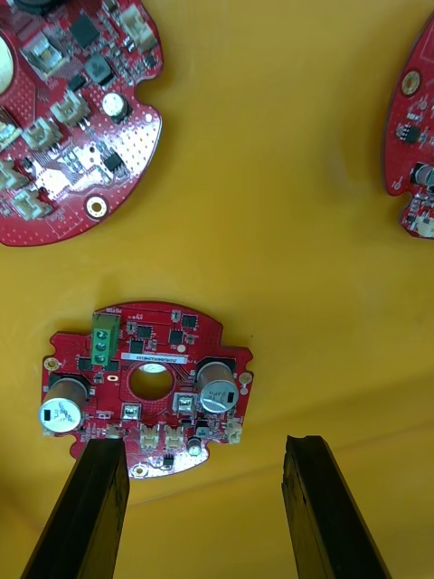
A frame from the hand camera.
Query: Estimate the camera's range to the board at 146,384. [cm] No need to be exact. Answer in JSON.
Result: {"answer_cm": 16}
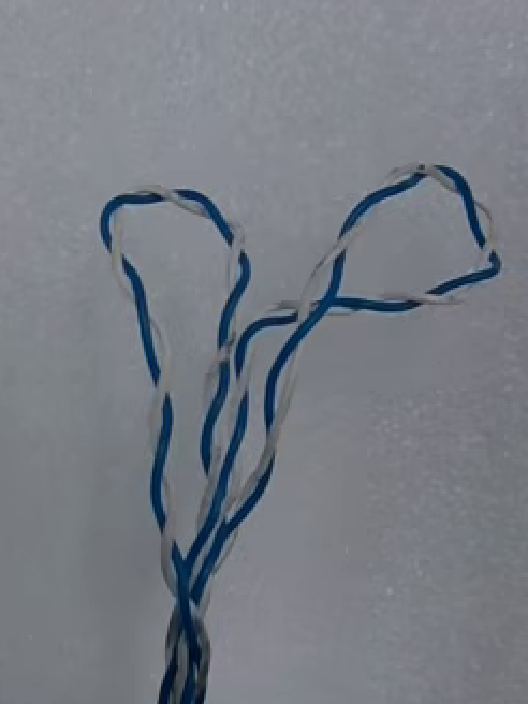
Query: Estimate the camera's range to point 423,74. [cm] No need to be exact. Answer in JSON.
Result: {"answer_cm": 12}
